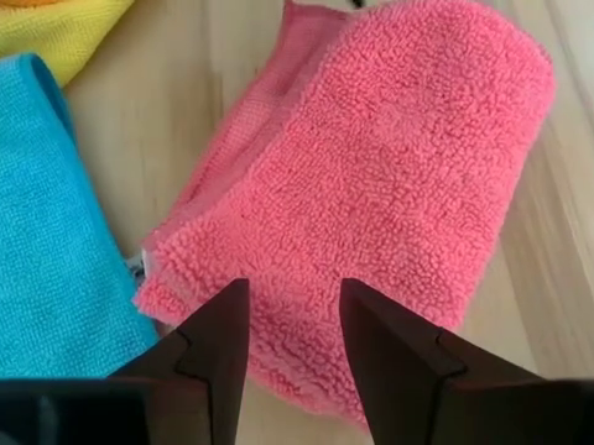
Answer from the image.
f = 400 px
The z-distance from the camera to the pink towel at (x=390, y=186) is 0.13 m.
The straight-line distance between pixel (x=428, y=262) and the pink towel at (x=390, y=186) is 0.03 m.
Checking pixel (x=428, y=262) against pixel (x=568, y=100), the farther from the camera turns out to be pixel (x=568, y=100).
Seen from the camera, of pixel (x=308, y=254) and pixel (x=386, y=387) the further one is pixel (x=308, y=254).
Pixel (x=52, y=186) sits 0.16 m from the camera.
